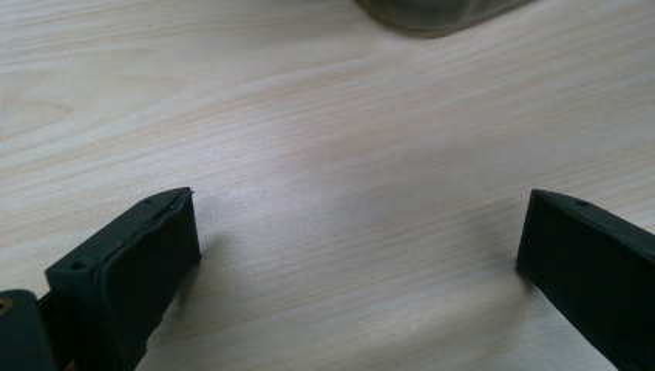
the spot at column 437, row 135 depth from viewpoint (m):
0.119
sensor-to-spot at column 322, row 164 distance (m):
0.113
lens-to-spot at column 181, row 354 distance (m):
0.089
